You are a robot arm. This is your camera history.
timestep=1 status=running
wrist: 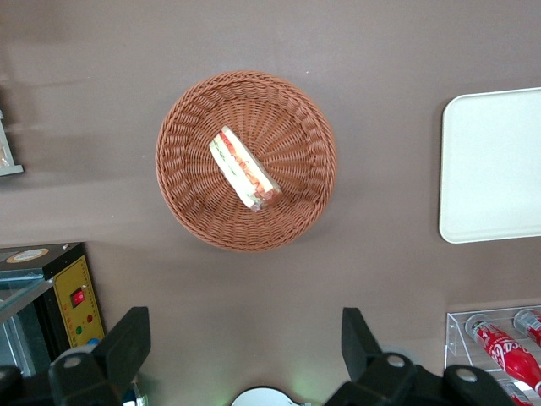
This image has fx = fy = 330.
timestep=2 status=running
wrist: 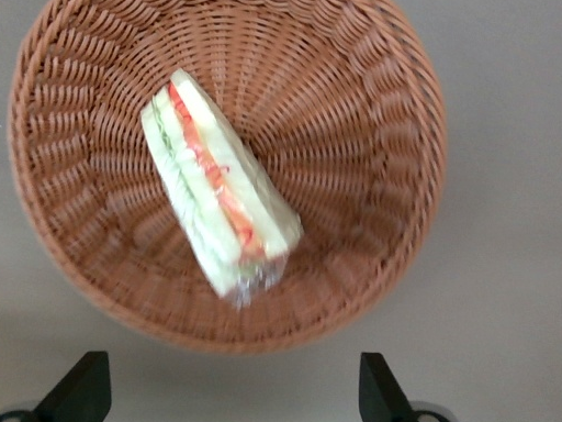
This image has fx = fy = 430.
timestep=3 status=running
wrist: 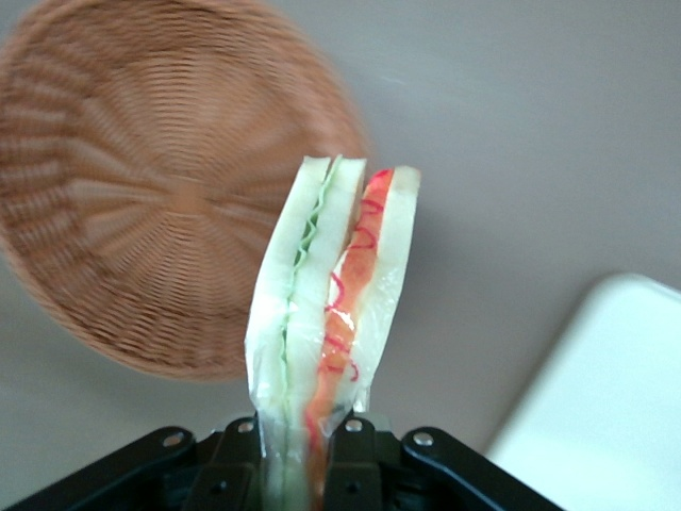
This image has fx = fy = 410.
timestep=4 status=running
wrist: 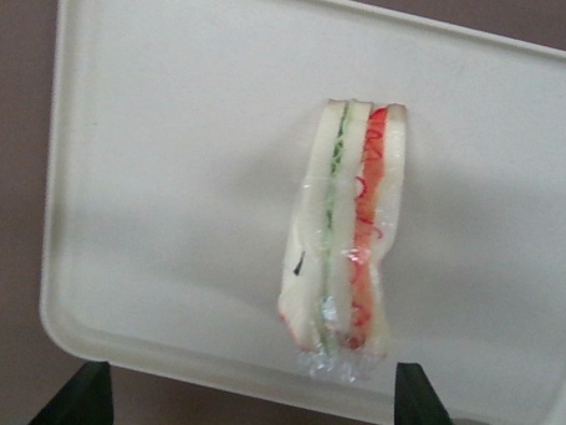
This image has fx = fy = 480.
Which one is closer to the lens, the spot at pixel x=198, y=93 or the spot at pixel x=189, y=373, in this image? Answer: The spot at pixel x=198, y=93
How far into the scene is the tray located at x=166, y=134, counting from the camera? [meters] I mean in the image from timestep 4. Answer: Roughly 0.302 m
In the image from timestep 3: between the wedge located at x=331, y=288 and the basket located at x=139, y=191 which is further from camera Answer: The basket
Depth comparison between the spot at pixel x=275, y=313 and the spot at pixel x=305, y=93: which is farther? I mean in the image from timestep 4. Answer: The spot at pixel x=275, y=313
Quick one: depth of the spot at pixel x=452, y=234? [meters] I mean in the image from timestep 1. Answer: Roughly 0.614 m
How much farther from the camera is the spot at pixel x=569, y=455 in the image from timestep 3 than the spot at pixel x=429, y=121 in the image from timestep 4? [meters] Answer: 0.107 m
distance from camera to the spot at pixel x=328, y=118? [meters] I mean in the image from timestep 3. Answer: Roughly 0.277 m
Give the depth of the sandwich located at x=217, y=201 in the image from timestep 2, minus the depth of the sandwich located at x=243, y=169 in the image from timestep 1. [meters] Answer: -0.247 m
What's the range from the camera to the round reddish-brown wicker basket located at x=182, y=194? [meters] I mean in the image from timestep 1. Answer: Roughly 0.564 m
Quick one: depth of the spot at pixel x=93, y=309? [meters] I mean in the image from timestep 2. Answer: Roughly 0.385 m
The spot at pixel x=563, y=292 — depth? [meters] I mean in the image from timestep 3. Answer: Roughly 0.349 m
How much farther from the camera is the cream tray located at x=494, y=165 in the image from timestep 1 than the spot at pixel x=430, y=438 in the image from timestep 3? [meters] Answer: 0.475 m
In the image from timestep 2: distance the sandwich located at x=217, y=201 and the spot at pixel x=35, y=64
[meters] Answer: Roughly 0.147 m
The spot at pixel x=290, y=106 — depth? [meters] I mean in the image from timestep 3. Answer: Roughly 0.308 m
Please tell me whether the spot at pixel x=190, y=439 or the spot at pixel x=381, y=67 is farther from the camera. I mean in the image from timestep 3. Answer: The spot at pixel x=381, y=67
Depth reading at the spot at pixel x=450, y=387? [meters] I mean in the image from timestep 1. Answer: Roughly 0.093 m
